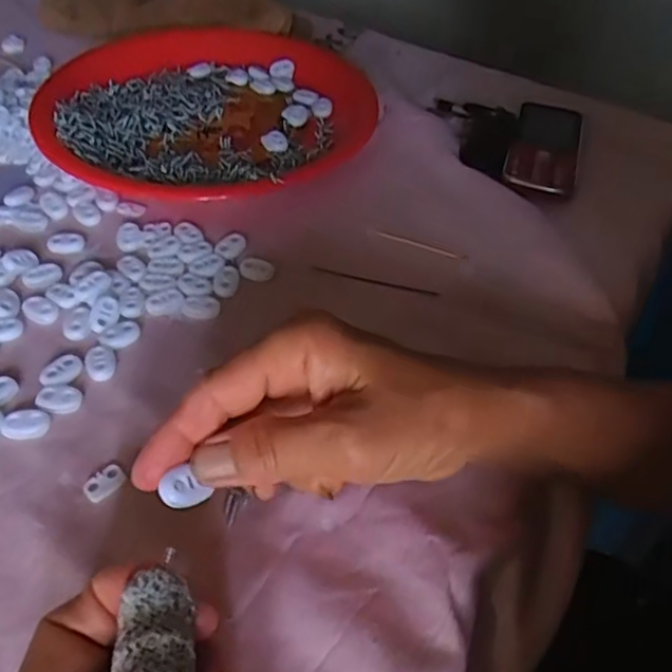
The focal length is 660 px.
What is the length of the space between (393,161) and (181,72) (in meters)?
0.22

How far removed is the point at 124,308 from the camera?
0.38m

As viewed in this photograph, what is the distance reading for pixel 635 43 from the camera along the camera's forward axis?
1023mm

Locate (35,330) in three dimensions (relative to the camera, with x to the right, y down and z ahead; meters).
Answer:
(-0.167, -0.003, 0.365)

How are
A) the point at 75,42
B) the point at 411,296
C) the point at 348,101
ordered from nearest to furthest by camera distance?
the point at 411,296 < the point at 348,101 < the point at 75,42

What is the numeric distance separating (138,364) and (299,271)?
114 mm

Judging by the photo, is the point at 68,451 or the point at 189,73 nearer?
the point at 68,451

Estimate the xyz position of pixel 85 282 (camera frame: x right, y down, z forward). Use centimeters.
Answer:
(-14.5, -3.1, 38.0)

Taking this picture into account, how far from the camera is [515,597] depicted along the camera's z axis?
29.4 centimetres

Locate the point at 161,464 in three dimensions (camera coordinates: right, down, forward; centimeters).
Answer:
(-6.4, 4.7, 24.2)

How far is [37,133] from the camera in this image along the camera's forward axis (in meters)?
0.47

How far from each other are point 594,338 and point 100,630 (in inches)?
11.83

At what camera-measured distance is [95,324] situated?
0.37 meters

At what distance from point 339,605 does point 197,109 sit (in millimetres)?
405

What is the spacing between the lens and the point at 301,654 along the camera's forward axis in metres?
0.26

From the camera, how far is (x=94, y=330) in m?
0.37

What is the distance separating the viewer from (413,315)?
0.40 metres

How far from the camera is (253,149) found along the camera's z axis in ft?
1.63

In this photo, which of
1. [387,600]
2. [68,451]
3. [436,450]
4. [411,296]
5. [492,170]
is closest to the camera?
[436,450]

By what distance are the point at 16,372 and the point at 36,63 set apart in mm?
348

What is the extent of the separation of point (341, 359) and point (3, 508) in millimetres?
174

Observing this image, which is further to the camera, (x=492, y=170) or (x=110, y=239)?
(x=492, y=170)
